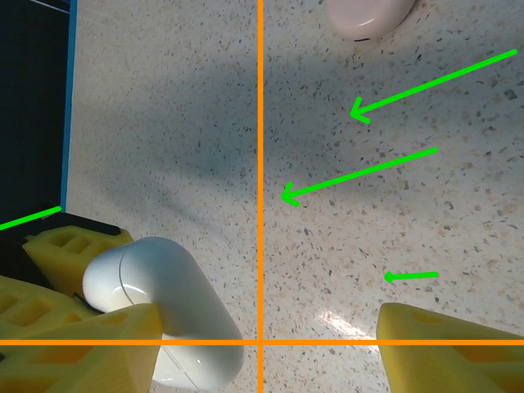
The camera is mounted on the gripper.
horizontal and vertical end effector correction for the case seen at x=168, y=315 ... Left 2.9 cm, up 0.0 cm
